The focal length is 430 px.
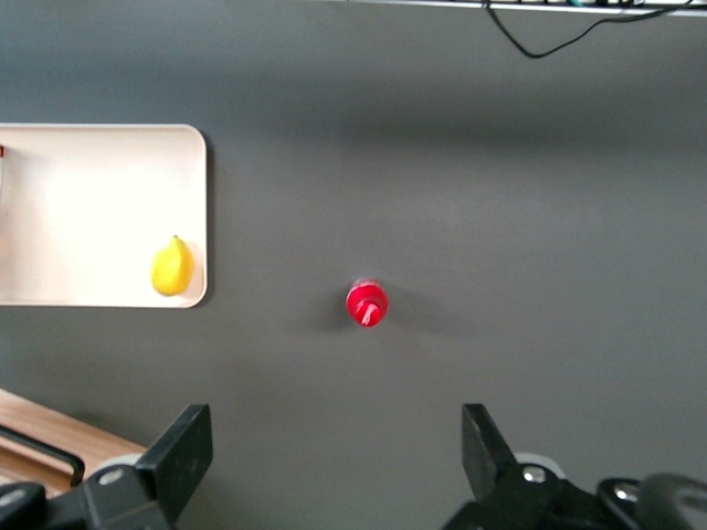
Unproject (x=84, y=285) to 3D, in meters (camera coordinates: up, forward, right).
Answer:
(-0.030, 0.632, -0.410)

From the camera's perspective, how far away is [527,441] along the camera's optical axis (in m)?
0.642

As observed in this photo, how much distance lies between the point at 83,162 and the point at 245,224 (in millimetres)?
258

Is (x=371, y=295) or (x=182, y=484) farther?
(x=371, y=295)

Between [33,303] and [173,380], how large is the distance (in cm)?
24.0

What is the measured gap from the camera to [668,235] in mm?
630

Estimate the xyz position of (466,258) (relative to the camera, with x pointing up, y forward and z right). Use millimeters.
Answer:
(10, 631, 160)

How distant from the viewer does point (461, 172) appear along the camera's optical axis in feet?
2.053

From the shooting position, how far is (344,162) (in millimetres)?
626

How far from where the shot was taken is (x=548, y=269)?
631 mm

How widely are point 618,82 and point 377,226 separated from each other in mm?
414

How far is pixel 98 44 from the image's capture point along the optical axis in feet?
2.030

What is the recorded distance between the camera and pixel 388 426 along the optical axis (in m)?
0.641

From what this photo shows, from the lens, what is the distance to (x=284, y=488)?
2.117 ft

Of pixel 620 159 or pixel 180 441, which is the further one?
pixel 620 159

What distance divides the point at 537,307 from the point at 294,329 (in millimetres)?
364

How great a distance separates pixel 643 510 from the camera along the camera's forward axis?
83mm

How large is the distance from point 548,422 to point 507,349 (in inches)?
5.09

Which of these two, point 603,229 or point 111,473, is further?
point 603,229

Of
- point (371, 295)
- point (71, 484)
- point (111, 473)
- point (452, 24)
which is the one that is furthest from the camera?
point (452, 24)

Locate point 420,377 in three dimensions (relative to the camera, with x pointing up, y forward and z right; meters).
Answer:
(-0.167, 0.638, 0.093)

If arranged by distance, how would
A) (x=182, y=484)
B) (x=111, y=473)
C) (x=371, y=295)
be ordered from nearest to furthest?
(x=111, y=473) → (x=182, y=484) → (x=371, y=295)

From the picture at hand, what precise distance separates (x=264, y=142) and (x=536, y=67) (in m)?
0.414
